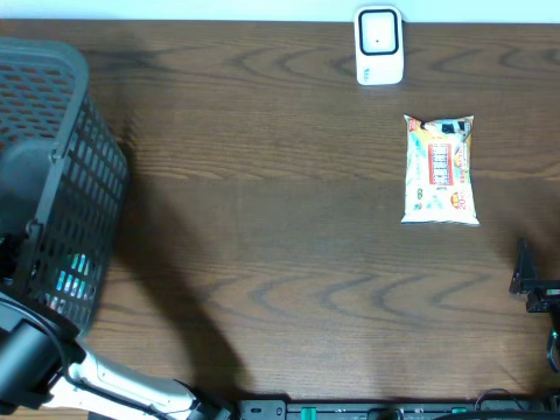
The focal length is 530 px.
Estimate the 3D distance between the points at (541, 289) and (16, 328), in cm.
58.7
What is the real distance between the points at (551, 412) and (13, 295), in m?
0.613
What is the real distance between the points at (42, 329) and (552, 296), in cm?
57.9
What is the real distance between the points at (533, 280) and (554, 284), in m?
0.027
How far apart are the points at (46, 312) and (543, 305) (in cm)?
58.7
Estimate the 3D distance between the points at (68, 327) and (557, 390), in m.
0.595
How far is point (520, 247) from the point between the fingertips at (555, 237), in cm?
5.5
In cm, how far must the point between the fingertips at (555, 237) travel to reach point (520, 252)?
5.6
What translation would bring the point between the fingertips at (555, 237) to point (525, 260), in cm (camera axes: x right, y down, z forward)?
-5.6, 3.0, -3.9
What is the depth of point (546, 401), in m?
0.710
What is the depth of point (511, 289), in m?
0.748
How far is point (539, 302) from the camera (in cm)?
70.5
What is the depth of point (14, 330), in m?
0.476
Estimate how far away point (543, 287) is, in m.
0.696
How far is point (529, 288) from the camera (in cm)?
71.6
